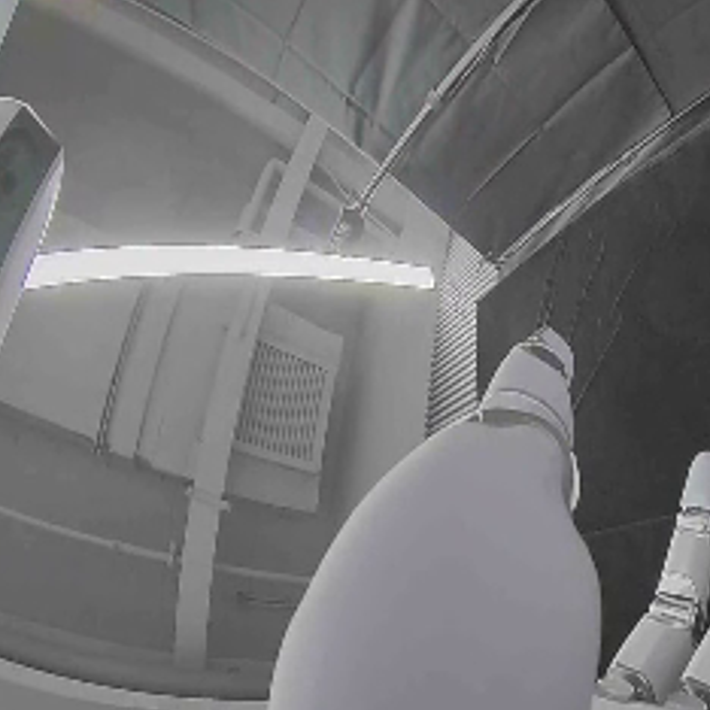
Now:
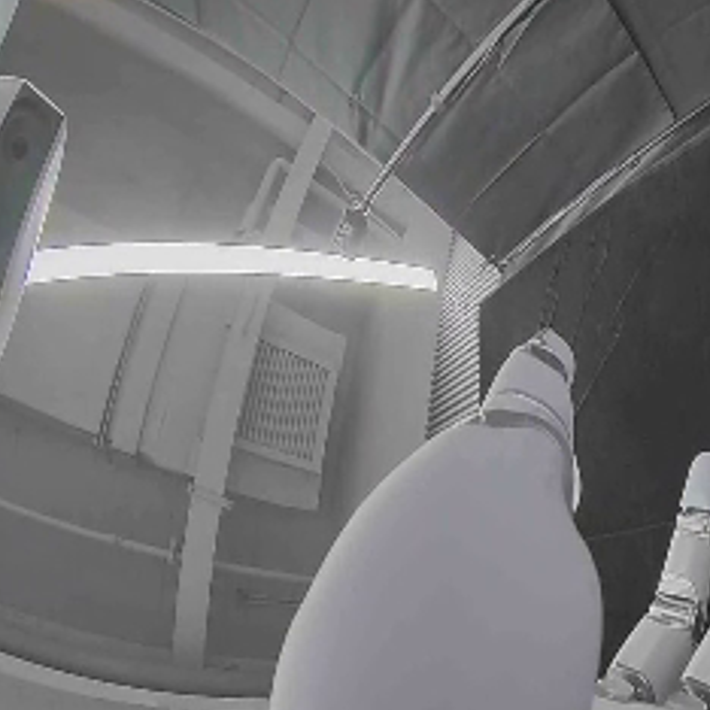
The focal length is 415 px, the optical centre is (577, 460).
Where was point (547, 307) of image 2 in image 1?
[545, 305]
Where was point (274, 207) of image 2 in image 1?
[271, 208]
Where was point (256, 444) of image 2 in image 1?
[254, 446]
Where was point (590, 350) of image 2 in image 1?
[587, 347]
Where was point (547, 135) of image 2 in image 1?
[543, 131]
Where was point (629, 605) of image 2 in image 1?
[629, 604]
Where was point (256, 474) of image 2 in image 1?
[255, 476]
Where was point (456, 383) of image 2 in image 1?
[454, 382]
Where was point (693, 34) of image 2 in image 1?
[688, 29]
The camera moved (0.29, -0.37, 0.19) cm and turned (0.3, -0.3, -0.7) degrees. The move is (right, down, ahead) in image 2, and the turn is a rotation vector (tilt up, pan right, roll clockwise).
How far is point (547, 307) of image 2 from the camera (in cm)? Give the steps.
Same point in image 1: (545, 305)
Lens distortion: too large to triangulate
Estimated depth ≈ 114.1 cm
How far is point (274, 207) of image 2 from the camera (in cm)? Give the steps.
Same point in image 1: (271, 208)
Lens distortion: too large to triangulate
Estimated depth ≈ 158.4 cm
